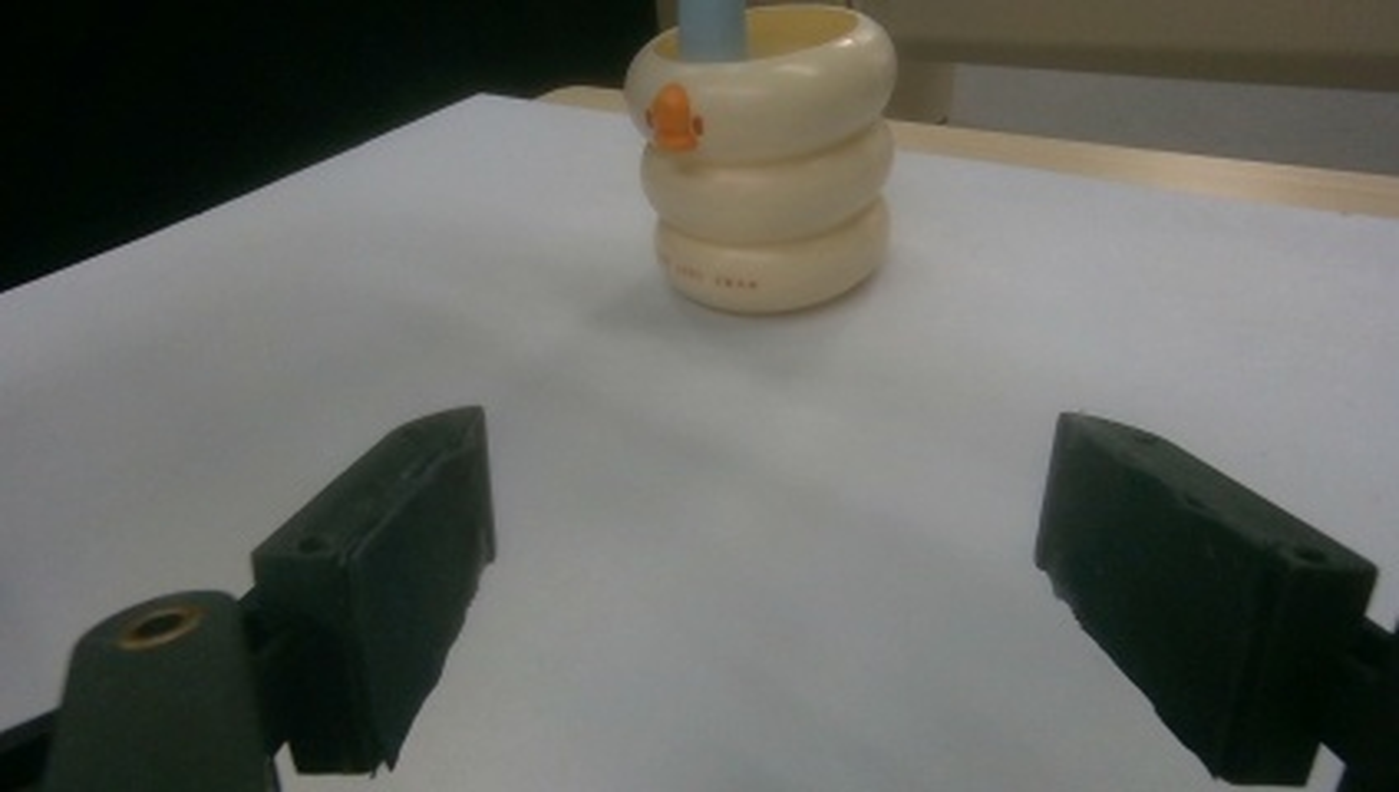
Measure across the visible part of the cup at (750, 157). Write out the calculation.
Real size ~ 9.5 cm
Opposite edges: (645, 153), (889, 163)
Apparent size = sqrt((889 - 645)**2 + (163 - 153)**2) = 244 px
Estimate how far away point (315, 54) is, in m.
0.64
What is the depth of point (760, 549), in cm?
21.0
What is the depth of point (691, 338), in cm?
29.4
